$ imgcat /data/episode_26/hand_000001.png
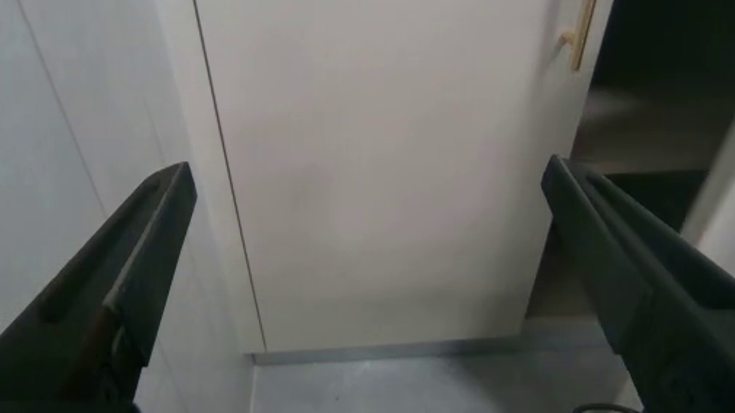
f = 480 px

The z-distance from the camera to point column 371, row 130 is 19.1 in.
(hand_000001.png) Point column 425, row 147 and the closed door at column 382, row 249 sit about 6.3 in from each other.
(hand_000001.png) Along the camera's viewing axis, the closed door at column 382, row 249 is 24.1 in out.
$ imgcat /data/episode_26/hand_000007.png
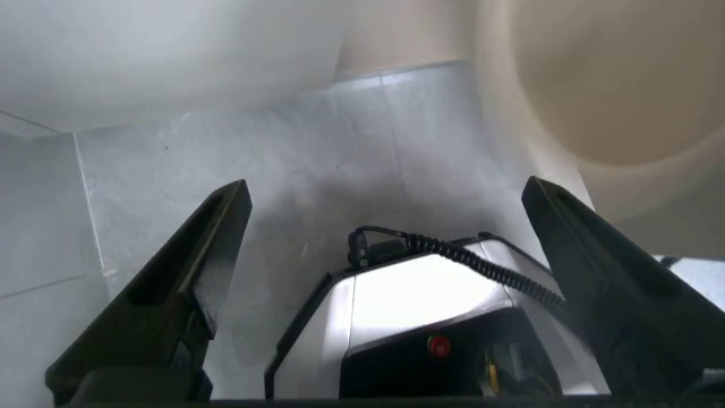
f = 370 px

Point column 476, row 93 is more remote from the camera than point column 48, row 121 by 11.7 in.
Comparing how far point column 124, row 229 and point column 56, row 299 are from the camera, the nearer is point column 56, row 299.
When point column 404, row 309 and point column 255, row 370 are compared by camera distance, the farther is point column 255, row 370.
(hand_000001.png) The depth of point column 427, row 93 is 18.5 in.
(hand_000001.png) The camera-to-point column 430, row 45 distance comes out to 17.1 in.
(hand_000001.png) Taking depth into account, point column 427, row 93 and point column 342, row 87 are 3.3 in apart.
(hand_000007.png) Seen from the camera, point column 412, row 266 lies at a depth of 18.5 in.
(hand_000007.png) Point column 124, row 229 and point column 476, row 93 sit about 28.4 in from each other.
